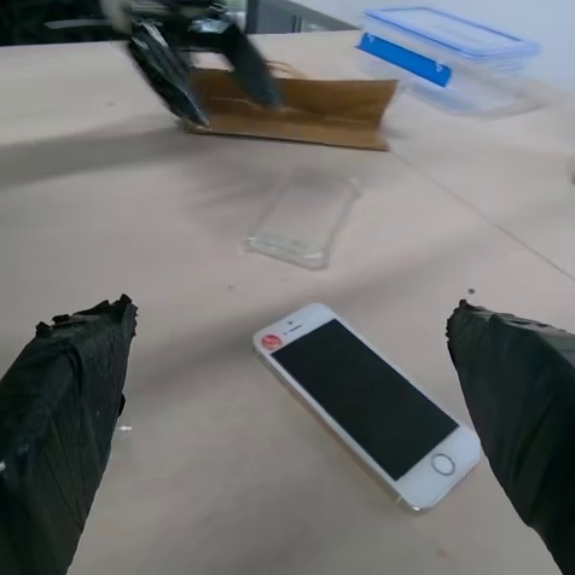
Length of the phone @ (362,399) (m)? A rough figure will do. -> 0.12 m
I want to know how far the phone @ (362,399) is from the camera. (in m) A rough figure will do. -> 0.24 m
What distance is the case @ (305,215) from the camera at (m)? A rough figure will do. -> 0.35 m
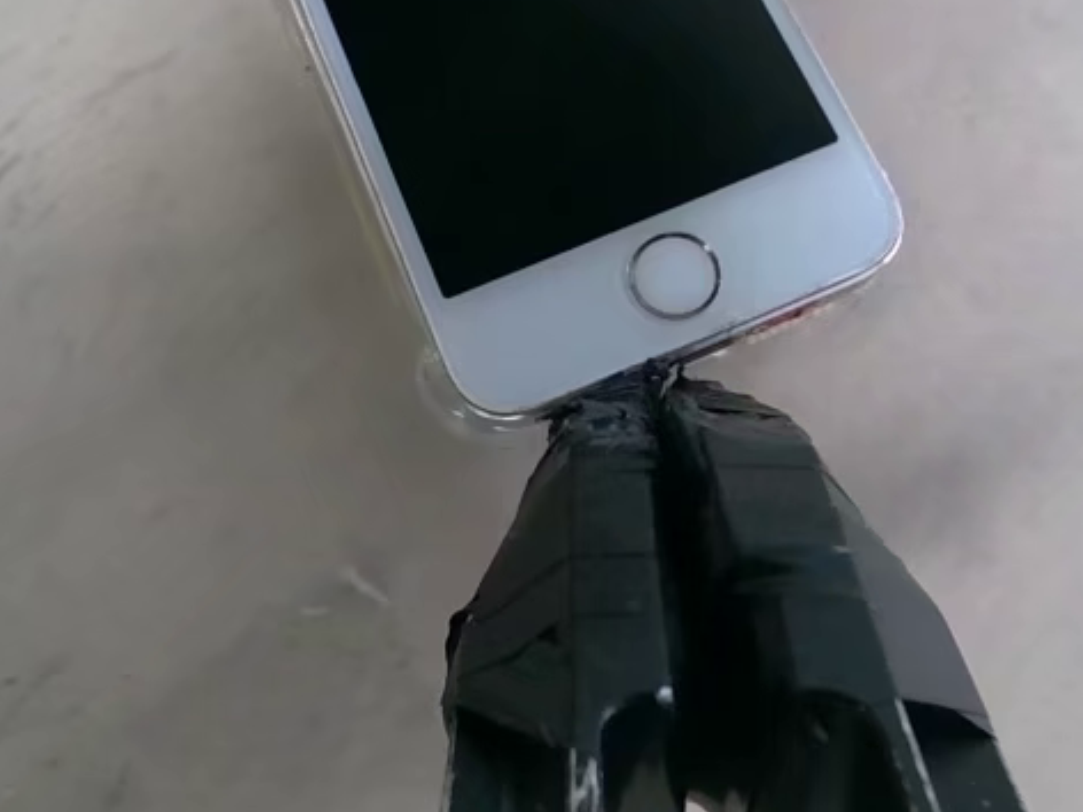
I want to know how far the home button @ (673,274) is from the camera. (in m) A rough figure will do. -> 0.10 m
